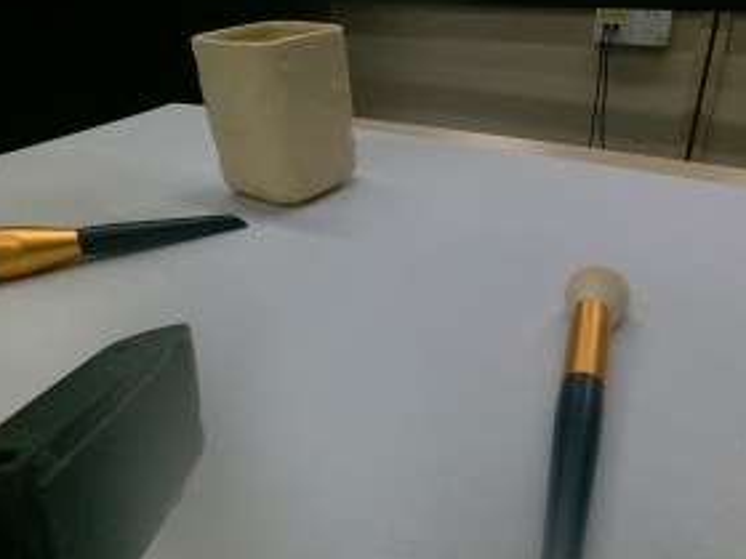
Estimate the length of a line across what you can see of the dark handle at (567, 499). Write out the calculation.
Actual size ~ 1.3 cm
Endpoints: (547, 497), (589, 502)
Size in pixels = sqrt((589 - 547)**2 + (502 - 497)**2) = 42 px
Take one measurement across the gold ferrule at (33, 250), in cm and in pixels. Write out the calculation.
Actual size ~ 2.6 cm
Endpoints: (33, 227), (33, 272)
Size in pixels = 272 - 227 = 45 px
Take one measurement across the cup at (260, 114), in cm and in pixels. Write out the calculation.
Actual size ~ 9.6 cm
Endpoints: (211, 122), (351, 102)
Size in pixels = sqrt((351 - 211)**2 + (122 - 102)**2) = 141 px
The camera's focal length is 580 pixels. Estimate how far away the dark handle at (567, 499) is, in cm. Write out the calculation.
Depth = focal length * actual size / size in pixels = 580 * 1.3 / 42 = 18.0 cm
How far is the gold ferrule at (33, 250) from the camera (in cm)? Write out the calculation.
Depth = focal length * actual size / size in pixels = 580 * 2.6 / 45 = 33.5 cm
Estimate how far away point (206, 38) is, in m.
0.38
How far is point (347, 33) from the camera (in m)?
1.69
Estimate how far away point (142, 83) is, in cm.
92.4
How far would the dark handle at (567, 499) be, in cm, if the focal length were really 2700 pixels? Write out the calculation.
Depth = focal length * actual size / size in pixels = 2700 * 1.3 / 42 = 83.6 cm
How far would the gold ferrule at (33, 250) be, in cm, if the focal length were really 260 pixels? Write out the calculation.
Depth = focal length * actual size / size in pixels = 260 * 2.6 / 45 = 15.0 cm
